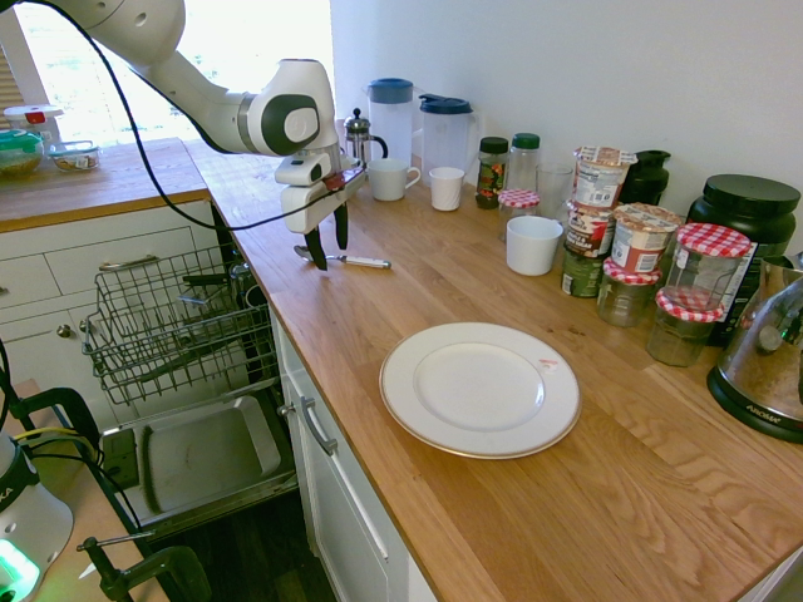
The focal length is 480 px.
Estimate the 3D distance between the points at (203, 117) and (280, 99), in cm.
12.9
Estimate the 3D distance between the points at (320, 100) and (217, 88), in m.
0.152
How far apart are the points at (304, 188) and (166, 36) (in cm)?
28.9
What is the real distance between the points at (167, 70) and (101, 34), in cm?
13.9
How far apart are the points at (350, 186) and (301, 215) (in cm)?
17.1
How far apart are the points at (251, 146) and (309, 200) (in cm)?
12.7
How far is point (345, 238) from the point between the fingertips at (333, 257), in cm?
4.7
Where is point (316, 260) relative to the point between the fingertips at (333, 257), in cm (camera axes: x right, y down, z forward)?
-2.3, 0.9, -4.9
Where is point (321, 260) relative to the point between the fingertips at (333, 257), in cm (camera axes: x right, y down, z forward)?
-1.3, 0.9, -5.4
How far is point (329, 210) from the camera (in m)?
0.861
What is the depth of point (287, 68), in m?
0.717
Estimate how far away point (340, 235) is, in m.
0.949
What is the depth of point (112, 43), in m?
0.513
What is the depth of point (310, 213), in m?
0.807
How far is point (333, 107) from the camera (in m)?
0.778
